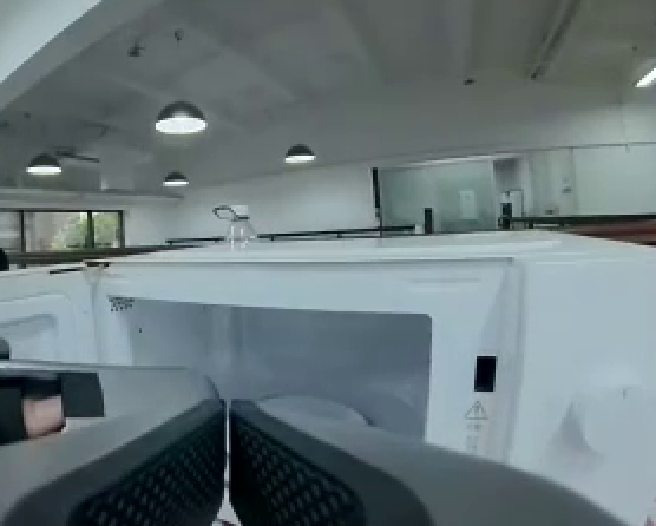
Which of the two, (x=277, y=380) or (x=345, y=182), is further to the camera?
(x=345, y=182)

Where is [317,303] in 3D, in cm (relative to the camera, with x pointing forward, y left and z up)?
(23.6, 0.7, -2.6)

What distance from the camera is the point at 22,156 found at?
3.926 m

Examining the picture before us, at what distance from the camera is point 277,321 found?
1.731 feet

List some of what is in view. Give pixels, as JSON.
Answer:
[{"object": "microwave", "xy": [418, 319]}]

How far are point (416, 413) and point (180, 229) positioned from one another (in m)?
5.858

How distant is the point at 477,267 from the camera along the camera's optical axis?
0.675ft

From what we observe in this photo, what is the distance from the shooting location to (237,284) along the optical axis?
0.818 feet

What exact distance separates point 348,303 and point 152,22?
12.534 feet

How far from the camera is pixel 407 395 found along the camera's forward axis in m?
0.463

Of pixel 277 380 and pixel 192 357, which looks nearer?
pixel 192 357

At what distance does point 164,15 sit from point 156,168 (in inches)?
124.96

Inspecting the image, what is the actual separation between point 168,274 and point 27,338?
5.37 inches

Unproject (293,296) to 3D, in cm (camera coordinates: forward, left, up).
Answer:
(23.9, 2.2, -2.2)

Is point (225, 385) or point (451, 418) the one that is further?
point (225, 385)

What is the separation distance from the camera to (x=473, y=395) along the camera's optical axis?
213mm

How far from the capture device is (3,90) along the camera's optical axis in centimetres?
156.6

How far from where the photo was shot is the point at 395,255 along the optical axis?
0.220 meters
